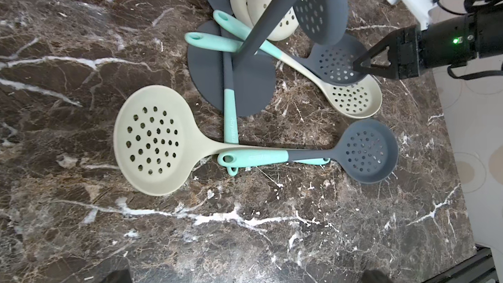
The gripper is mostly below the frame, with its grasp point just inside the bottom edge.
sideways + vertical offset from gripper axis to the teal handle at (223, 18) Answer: To center the teal handle at (223, 18) on the tool axis, the gripper moves 2.9 cm to the left and 8.6 cm up.
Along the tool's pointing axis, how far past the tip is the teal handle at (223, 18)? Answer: The fingertips would come level with the teal handle at (223, 18) after a forward move of 28.6 cm.
